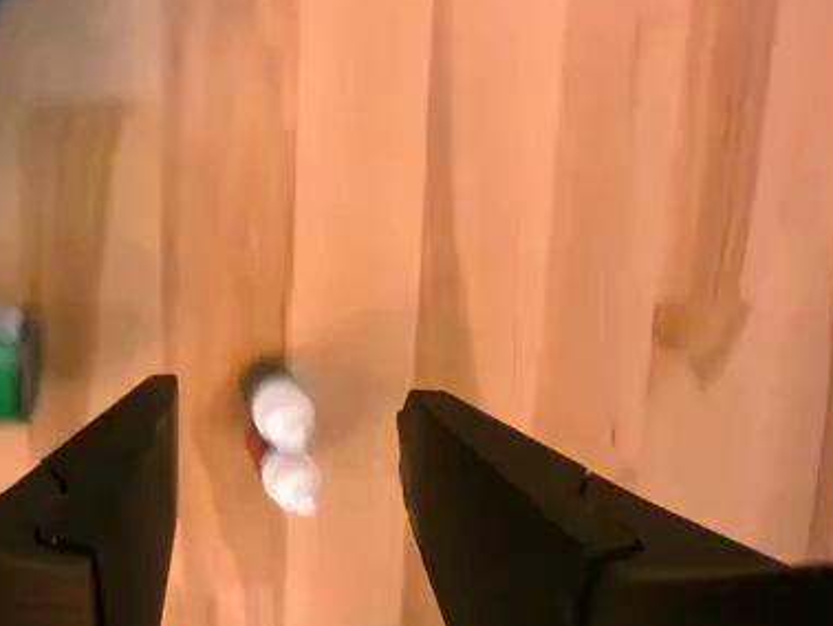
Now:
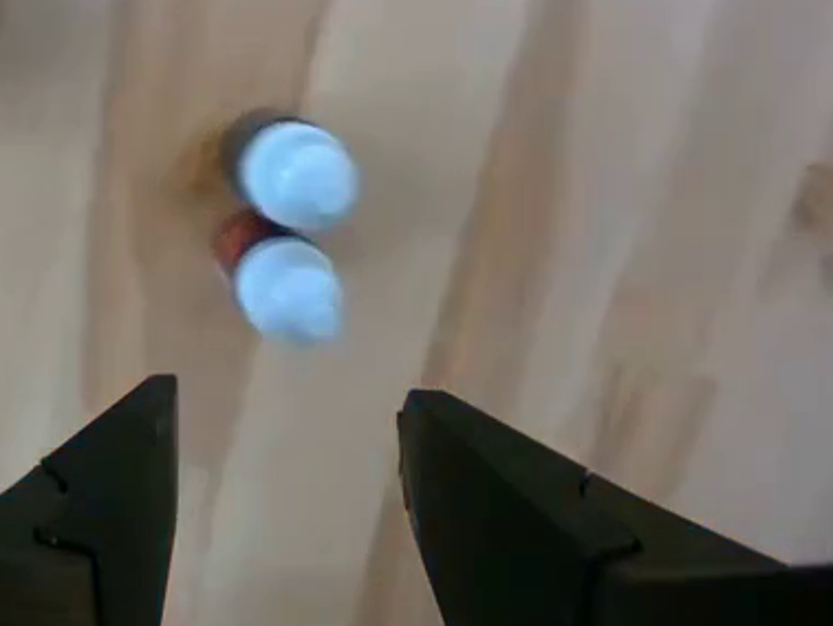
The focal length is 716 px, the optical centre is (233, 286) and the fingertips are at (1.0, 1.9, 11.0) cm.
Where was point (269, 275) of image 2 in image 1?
[275, 474]
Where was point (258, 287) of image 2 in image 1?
[271, 481]
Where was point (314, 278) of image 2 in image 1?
[300, 474]
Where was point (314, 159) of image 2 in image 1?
[287, 407]
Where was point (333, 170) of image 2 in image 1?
[299, 412]
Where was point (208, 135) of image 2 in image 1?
[232, 378]
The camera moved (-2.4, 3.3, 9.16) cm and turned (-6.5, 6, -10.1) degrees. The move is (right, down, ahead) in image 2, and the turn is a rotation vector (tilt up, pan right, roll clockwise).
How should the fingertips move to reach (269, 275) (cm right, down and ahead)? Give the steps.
Match in image 1: (275, 474)
Lens distortion: small
Without the rotation = (275, 474) rotated by (6.5, -6, 10.1) degrees = (174, 388)
Shift in y = 388 - 275 = 113 px
Pixels from centre = 388 - 286 = 102 px
Depth = (focal length * move down - pixels from centre * move ahead) / shift = (716 * 3.3 - 102 * 9.16) / 113 = (2362.8 - 934.32) / 113 = 1428.48 / 113 = 12.6 cm
Right of the camera = (x - centre x) * depth / focal length = (269 - 233) * 12.6 / 716 = 0.6 cm
Down from the camera = (y - centre y) * depth / focal length = (275 - 286) * 12.6 / 716 = -0.2 cm
Offset = (right, down, depth) - fingertips = (0.6, -0.2, 12.6) - (1.0, 1.9, 11.0) = (-0.4, -2.1, 1.6) cm
Would closing now pinch that exact spot? no
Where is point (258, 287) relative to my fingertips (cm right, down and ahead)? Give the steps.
Match in image 1: (271, 481)
Lens distortion: small
Without the rotation = (271, 481) rotated by (6.5, -6, 10.1) degrees = (169, 394)
Shift in y = 394 - 287 = 107 px
Pixels from centre = 394 - 286 = 108 px
Depth = (focal length * move down - pixels from centre * move ahead) / shift = (716 * 3.3 - 108 * 9.16) / 107 = (2362.8 - 989.28) / 107 = 1373.52 / 107 = 12.8 cm
Right of the camera = (x - centre x) * depth / focal length = (258 - 233) * 12.8 / 716 = 0.4 cm
Down from the camera = (y - centre y) * depth / focal length = (287 - 286) * 12.8 / 716 = 0.0 cm
Offset = (right, down, depth) - fingertips = (0.4, 0.0, 12.8) - (1.0, 1.9, 11.0) = (-0.6, -1.9, 1.8) cm
Would closing now pinch that exact spot? no
